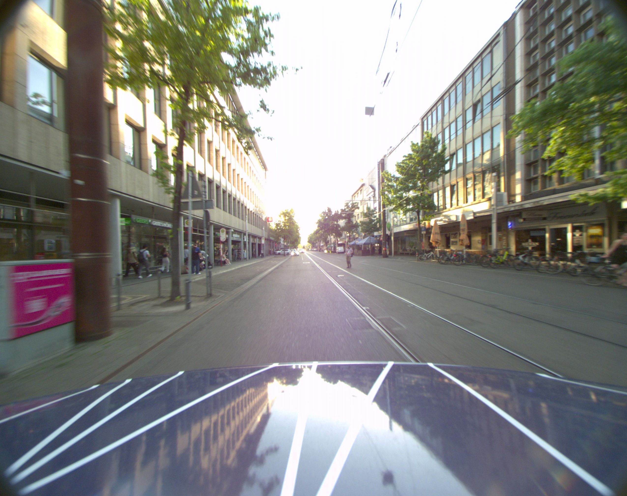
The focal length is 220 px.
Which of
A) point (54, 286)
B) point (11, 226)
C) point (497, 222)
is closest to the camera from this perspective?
point (54, 286)

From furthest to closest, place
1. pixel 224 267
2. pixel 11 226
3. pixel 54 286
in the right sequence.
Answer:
pixel 224 267 → pixel 11 226 → pixel 54 286

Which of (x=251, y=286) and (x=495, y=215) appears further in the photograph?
(x=495, y=215)

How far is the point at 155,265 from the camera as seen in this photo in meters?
16.8

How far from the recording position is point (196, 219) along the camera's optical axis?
1638 centimetres

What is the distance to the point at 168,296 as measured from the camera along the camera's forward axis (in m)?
8.05

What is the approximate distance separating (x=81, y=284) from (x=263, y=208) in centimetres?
4258

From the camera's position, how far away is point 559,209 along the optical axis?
13.1 metres

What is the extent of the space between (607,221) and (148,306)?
811 inches

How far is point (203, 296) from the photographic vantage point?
25.8 ft

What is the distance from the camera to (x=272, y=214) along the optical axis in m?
57.1

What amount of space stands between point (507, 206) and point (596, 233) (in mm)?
4768

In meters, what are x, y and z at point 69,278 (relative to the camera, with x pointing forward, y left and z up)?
(3.68, 3.99, -0.50)

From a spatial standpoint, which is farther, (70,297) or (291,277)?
(291,277)

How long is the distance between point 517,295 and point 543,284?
2624 mm

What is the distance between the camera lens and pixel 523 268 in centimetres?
1128

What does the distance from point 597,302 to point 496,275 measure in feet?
16.8

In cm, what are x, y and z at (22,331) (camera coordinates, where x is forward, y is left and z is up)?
(296, 384, -110)

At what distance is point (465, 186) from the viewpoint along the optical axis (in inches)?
810

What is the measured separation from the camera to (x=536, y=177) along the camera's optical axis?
565 inches

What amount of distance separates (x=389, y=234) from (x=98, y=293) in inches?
1252

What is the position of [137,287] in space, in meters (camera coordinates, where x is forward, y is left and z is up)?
(9.65, 7.58, -1.70)

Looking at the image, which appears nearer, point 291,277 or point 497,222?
point 291,277
